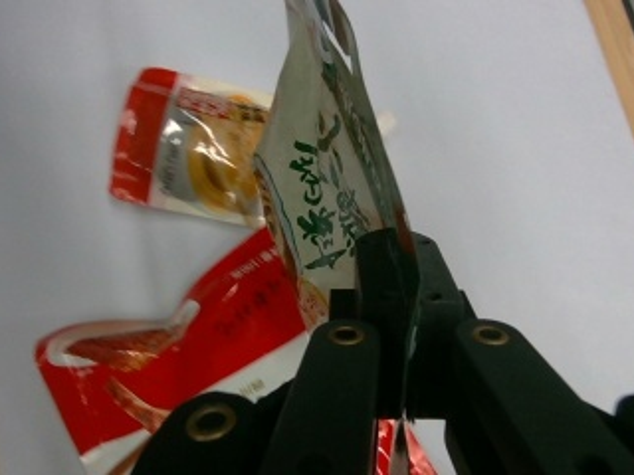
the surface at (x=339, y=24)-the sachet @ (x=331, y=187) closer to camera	the surface at (x=339, y=24)
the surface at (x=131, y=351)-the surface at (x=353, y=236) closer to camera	the surface at (x=353, y=236)
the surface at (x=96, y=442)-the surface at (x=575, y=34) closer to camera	the surface at (x=96, y=442)
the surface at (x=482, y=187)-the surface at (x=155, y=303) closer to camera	the surface at (x=155, y=303)
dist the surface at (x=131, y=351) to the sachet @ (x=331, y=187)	5.9 inches
